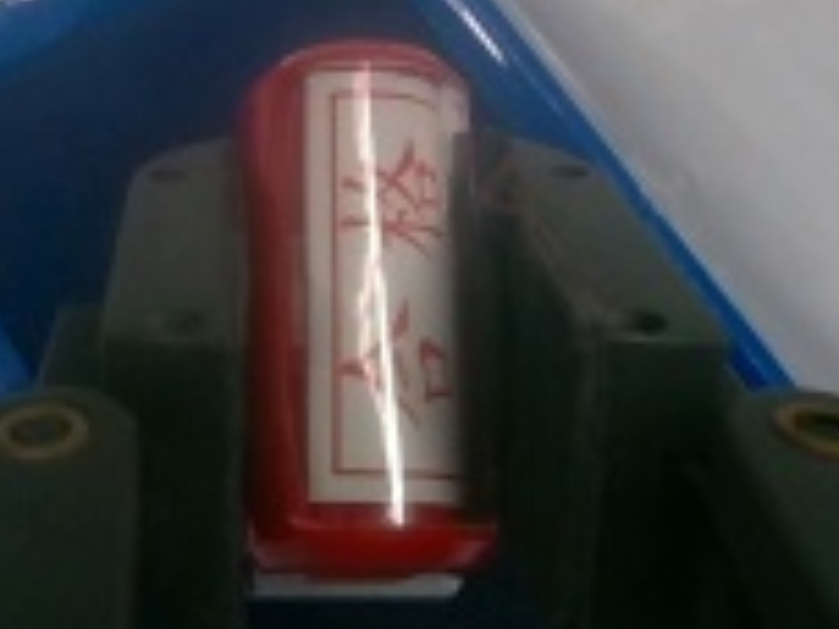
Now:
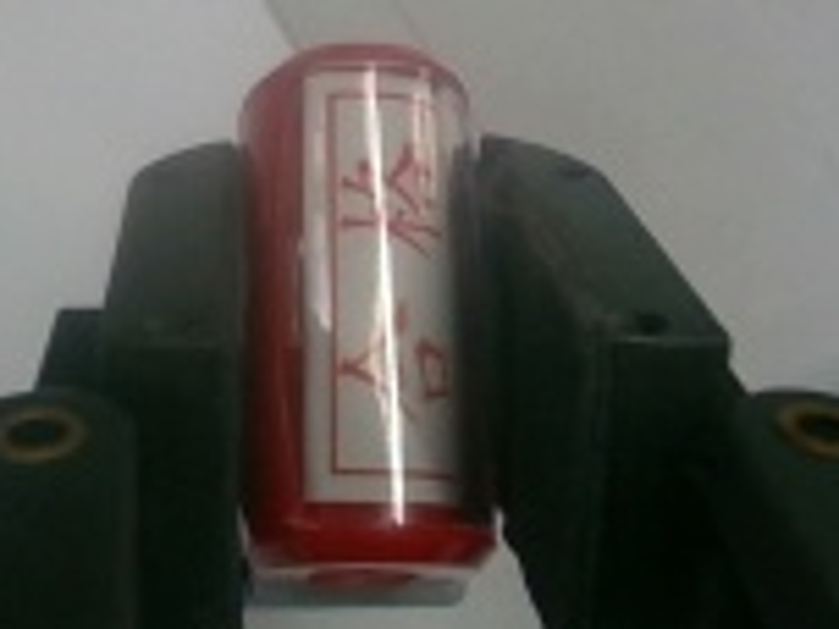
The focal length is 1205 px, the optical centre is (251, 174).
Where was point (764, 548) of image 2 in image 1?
on the gripper
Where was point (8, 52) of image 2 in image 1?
out of view
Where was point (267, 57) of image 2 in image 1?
out of view
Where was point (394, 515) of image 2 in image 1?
moved
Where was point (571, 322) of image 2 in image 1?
on the gripper
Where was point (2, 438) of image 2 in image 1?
on the gripper
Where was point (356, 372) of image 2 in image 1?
moved
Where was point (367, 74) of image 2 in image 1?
moved
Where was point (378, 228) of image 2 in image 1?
moved
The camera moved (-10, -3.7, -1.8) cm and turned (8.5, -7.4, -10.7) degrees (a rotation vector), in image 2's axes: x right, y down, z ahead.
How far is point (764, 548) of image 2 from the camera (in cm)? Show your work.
Match in image 1: it moves with the camera, so can't triangulate
Depth by eye ~ 6.4 cm
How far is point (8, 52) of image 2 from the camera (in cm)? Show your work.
Match in image 1: out of view, so can't triangulate
Depth by eye ~ 22.0 cm
